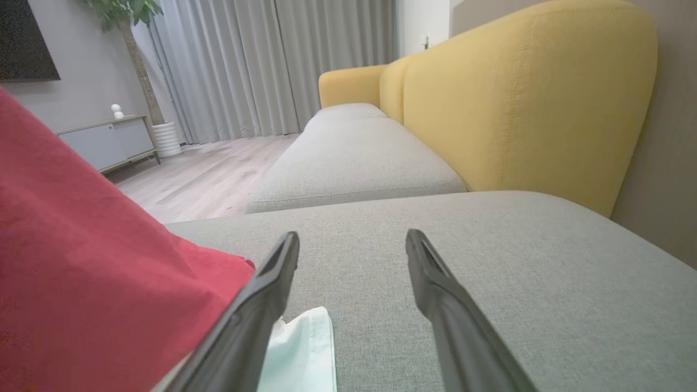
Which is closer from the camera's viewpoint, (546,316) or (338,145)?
(546,316)

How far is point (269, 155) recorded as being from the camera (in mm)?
2547

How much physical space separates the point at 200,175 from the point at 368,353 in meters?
2.35

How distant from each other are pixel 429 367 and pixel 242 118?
12.888 ft

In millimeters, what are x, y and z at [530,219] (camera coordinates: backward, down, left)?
(-361, 2, -245)

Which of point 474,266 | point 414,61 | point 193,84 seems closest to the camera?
point 474,266

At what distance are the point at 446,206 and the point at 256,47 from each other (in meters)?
3.67

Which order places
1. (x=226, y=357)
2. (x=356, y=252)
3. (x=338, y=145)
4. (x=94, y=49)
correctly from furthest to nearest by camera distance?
1. (x=94, y=49)
2. (x=338, y=145)
3. (x=356, y=252)
4. (x=226, y=357)

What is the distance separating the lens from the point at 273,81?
335.3cm

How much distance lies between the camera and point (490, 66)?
54.8 centimetres

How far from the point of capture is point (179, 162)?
106.72 inches

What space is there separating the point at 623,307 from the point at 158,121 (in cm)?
380.2

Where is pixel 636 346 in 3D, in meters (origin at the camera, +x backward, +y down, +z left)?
(-0.191, 0.097, -0.217)

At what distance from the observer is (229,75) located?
10.832ft

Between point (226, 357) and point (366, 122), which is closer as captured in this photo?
point (226, 357)

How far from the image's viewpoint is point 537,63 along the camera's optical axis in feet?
1.53

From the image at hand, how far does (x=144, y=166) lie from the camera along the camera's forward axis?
267.7 cm

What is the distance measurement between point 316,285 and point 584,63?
23.35 inches

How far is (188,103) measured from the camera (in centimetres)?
342.4

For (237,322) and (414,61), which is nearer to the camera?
(237,322)

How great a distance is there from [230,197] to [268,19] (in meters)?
2.63

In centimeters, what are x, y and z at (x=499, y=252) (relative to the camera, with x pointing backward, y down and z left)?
(-29.6, 3.9, -16.6)

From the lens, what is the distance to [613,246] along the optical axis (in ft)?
0.97
